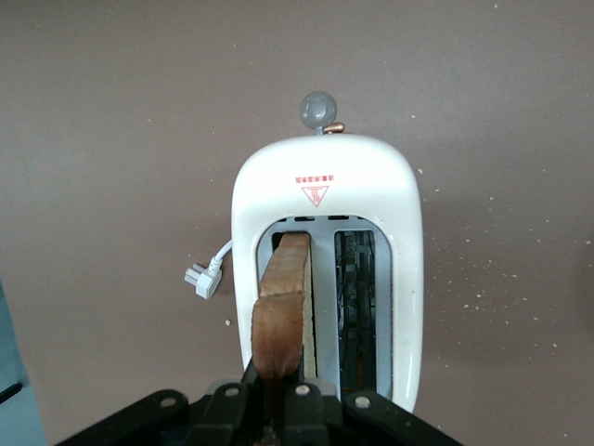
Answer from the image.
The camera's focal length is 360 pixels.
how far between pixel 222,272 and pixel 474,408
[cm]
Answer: roughly 32.7 centimeters
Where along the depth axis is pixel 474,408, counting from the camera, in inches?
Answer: roughly 16.0 inches
